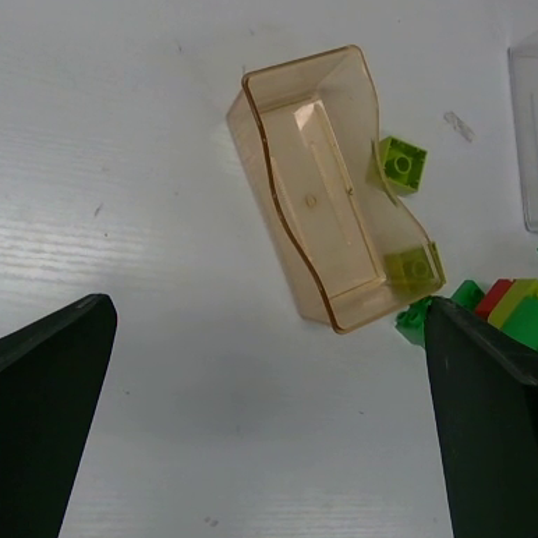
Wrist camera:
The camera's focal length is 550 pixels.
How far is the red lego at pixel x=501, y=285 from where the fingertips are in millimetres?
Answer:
278 mm.
